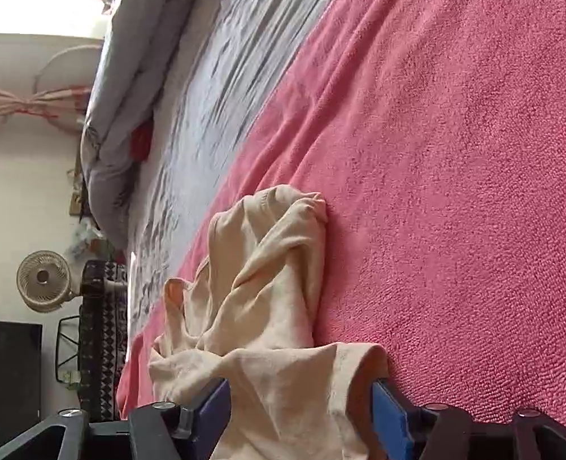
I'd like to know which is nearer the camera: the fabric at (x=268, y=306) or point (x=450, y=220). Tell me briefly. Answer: point (x=450, y=220)
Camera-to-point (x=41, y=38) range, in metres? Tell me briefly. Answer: Depth: 2.026 meters.
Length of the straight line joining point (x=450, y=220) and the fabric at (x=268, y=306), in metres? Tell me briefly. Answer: About 0.130 meters, straight-line.
